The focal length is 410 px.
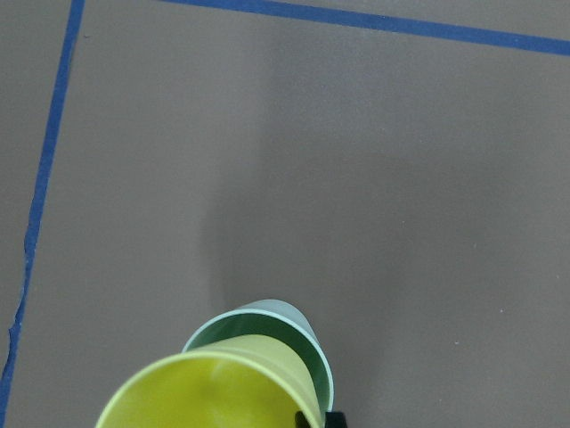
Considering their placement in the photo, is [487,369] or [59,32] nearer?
[487,369]

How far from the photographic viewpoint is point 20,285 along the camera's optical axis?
0.976ft

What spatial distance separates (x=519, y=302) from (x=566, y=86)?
149 mm

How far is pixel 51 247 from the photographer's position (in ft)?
0.973

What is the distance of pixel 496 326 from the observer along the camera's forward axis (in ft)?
0.900

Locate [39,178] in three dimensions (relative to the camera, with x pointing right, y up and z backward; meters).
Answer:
(-0.179, 0.025, -0.298)

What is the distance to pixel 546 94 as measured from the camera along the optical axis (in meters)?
0.275

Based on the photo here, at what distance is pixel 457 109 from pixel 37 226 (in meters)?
0.308

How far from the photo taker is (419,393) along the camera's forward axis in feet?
0.907

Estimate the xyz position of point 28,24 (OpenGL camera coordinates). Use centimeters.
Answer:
(-19.0, 13.9, -30.2)

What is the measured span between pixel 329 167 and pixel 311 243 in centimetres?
5.5

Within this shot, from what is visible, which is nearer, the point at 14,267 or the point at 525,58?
the point at 525,58

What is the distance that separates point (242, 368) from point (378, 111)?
0.615 feet

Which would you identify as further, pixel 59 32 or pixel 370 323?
pixel 59 32

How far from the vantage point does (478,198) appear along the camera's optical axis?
27.7 centimetres

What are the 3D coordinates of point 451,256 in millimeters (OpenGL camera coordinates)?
(113, -30, -277)

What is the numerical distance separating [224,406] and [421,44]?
10.15 inches

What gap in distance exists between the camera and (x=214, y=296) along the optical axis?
288 millimetres

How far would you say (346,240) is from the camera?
282 mm

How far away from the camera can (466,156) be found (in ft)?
0.912

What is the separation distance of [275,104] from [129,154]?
110 millimetres
